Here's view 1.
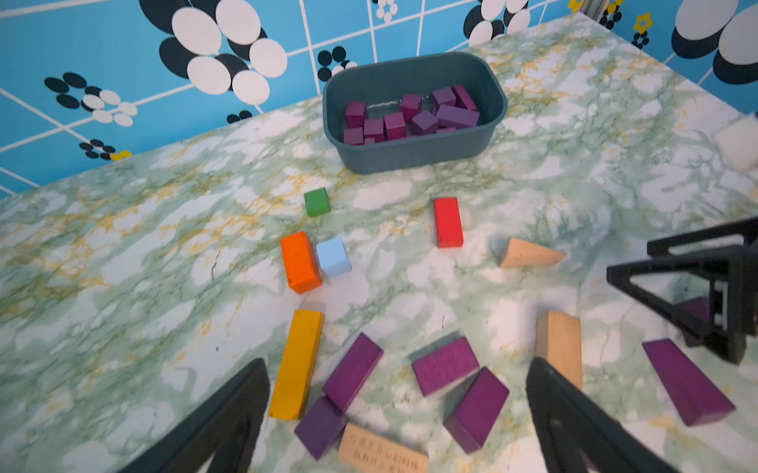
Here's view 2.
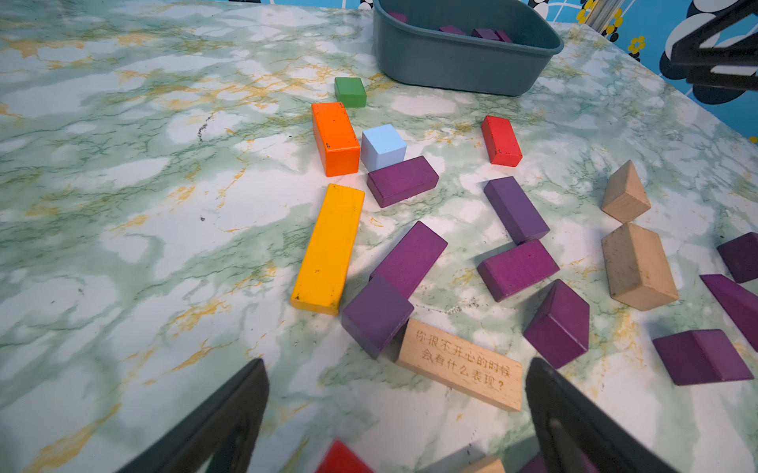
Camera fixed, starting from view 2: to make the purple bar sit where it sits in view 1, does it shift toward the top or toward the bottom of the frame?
Toward the bottom.
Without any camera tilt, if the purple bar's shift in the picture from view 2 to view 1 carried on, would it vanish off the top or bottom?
Bottom.
